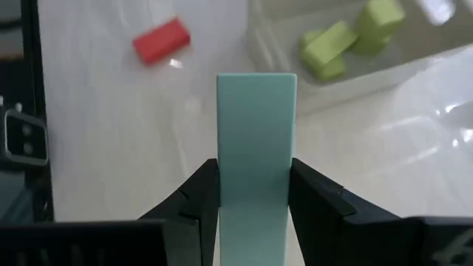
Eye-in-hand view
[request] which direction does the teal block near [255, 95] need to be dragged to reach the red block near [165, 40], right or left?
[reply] left
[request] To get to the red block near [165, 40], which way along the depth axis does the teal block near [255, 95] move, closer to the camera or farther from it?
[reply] farther
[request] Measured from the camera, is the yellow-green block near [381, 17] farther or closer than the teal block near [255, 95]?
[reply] farther
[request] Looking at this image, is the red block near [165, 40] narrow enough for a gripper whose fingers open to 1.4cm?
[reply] no
